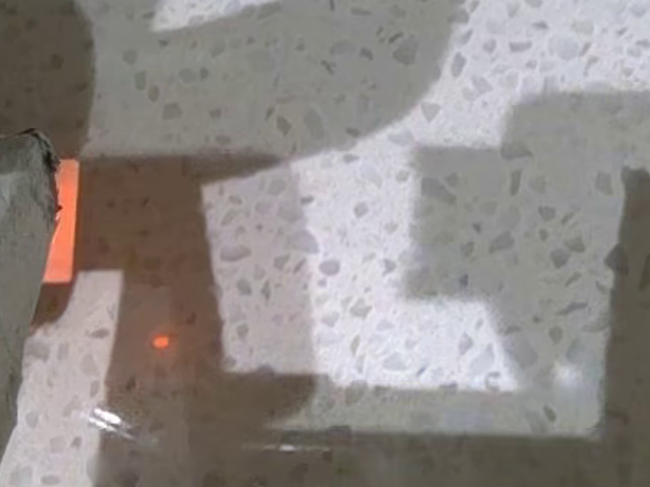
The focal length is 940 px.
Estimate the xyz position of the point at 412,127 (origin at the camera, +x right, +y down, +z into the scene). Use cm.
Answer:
(1.6, -2.1, 17.1)

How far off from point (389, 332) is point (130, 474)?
0.050 m

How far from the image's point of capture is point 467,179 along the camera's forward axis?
16.7 cm

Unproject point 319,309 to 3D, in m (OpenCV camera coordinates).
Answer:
(-0.001, 0.011, 0.163)

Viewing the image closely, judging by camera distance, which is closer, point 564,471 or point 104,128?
point 564,471

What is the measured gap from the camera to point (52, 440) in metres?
0.161

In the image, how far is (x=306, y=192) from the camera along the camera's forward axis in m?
0.169

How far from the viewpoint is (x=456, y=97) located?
0.172 m

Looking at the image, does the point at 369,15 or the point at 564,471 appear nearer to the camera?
the point at 564,471

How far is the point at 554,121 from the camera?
0.168 metres

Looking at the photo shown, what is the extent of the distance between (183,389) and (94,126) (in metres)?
0.054

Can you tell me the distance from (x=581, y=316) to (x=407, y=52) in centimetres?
5.8

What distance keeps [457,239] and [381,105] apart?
0.029 metres

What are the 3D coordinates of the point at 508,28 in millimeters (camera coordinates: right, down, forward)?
(34, -40, 175)

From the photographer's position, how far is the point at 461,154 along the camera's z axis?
0.168 m

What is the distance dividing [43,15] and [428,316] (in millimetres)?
98

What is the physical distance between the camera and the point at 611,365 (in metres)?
0.155

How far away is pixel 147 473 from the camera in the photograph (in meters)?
0.158

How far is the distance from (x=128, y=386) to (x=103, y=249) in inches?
1.01

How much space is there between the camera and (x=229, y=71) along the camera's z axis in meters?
0.178
